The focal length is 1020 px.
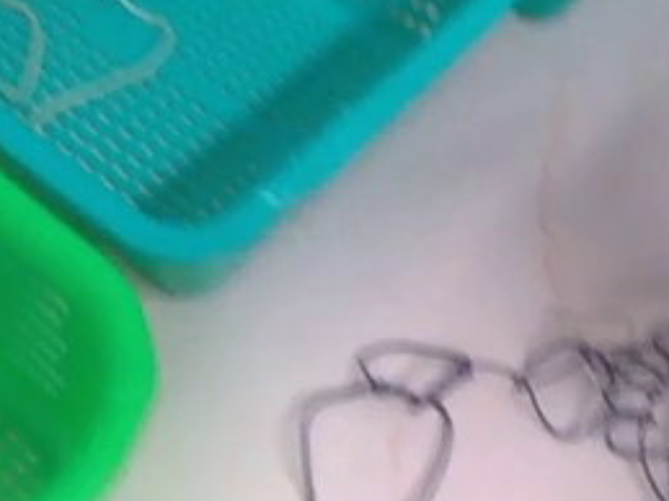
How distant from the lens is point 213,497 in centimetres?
41.6

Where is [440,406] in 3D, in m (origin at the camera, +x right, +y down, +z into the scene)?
(0.047, 0.068, 0.446)

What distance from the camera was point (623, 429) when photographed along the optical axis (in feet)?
1.464

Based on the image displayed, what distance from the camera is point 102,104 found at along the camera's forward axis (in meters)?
0.513

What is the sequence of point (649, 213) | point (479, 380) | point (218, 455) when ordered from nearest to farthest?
point (218, 455) < point (479, 380) < point (649, 213)

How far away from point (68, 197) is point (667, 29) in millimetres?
382

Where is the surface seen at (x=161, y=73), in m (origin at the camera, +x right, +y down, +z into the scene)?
(-0.088, -0.091, 0.527)

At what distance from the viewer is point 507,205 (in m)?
0.507

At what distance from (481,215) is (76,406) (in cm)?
21.8

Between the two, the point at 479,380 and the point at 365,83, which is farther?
the point at 365,83

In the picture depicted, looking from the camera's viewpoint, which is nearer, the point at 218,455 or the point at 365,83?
the point at 218,455

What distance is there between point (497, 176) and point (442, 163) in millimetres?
28

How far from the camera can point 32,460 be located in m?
0.414

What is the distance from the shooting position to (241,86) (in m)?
0.528

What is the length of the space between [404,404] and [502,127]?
17.0 centimetres

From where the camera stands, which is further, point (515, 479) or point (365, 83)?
point (365, 83)

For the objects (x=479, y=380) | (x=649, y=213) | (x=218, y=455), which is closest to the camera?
(x=218, y=455)

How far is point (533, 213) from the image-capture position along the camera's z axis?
506 millimetres

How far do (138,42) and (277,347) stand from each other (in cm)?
19.1

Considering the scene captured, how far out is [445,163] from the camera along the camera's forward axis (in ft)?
1.700

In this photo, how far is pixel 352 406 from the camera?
0.443 m

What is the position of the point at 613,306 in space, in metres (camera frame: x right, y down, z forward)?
(0.134, 0.027, 0.481)

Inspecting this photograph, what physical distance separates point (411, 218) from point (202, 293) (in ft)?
0.359
